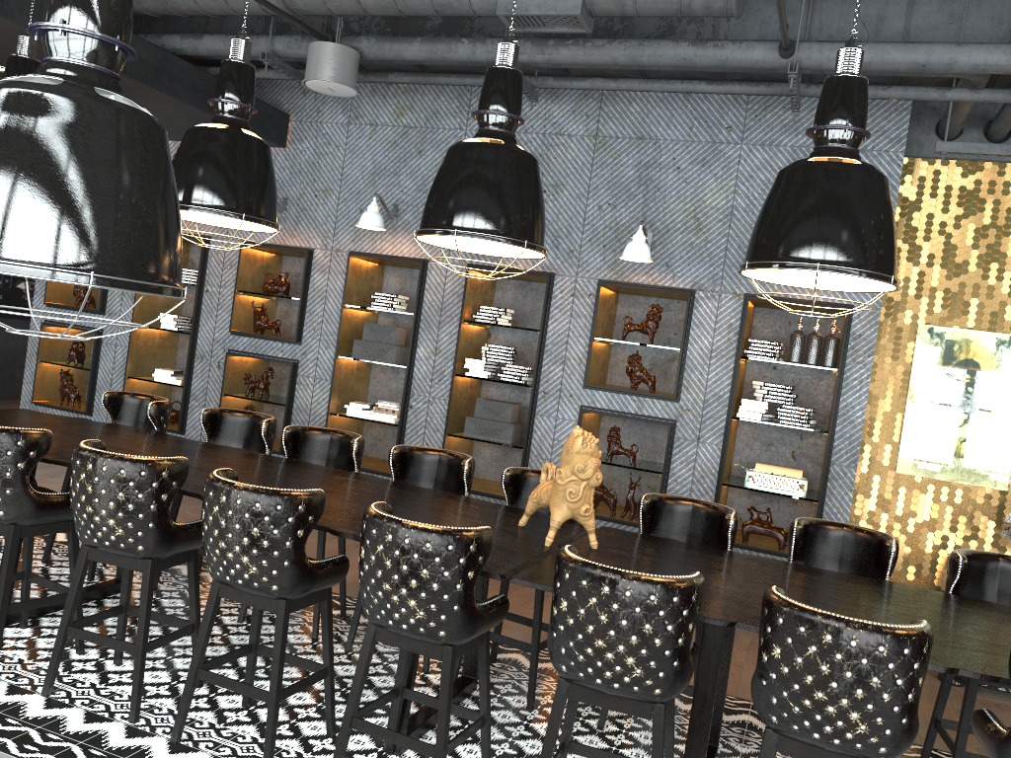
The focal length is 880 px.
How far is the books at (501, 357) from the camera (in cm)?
716.8
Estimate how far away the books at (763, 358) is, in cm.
649.9
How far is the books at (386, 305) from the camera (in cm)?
753.6
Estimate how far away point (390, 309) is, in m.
7.535
